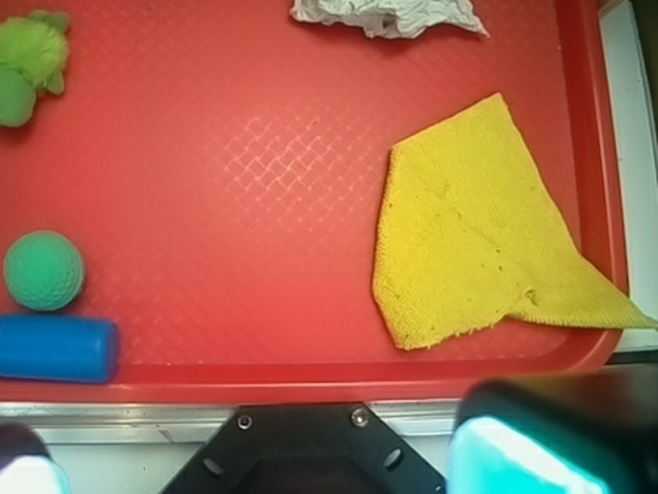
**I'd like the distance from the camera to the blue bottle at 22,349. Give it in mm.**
233 mm

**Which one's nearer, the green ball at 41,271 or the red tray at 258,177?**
the green ball

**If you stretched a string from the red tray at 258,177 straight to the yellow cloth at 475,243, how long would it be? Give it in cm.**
12.5 cm

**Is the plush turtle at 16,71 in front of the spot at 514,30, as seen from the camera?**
yes

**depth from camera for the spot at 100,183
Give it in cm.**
27.2 cm

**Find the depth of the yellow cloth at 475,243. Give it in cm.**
29.2 cm

